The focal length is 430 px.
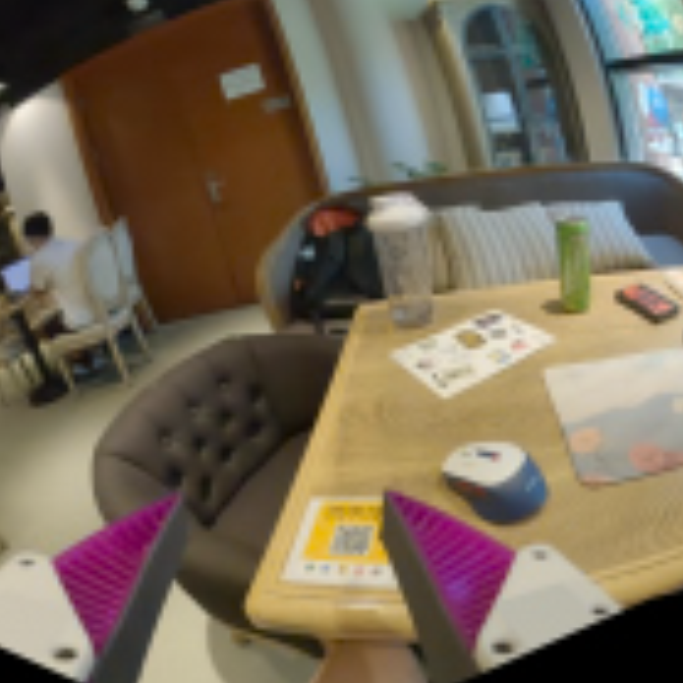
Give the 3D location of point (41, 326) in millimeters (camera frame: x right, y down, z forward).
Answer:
(-2157, -102, 2578)

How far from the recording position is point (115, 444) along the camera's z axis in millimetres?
660

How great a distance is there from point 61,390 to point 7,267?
0.983 m

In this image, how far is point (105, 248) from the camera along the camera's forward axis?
7.938 feet

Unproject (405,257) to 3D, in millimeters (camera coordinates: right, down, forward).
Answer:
(104, -131, 670)

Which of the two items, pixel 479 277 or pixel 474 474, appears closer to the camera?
pixel 474 474

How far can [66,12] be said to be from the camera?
2.116m

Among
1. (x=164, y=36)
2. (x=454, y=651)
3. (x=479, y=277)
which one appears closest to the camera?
(x=454, y=651)

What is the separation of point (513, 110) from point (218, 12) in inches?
92.65

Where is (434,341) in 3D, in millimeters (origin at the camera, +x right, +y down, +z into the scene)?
(149, 0, 673)

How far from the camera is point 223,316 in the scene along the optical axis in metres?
3.341

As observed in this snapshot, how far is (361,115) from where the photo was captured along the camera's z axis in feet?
9.109

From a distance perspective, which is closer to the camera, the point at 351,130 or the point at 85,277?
the point at 85,277

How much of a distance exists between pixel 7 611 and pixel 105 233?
112.38 inches

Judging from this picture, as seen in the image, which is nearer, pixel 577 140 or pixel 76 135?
pixel 577 140

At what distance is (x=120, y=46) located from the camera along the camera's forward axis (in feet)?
8.478

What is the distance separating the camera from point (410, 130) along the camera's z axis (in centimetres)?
275.0

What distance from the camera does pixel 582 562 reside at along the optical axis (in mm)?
277

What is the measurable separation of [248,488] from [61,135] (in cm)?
361.5

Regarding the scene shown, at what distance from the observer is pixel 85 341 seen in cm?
233.4

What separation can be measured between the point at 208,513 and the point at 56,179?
3561 millimetres

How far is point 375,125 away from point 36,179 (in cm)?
297.4

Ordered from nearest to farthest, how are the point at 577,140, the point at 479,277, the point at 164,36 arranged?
the point at 479,277 → the point at 577,140 → the point at 164,36
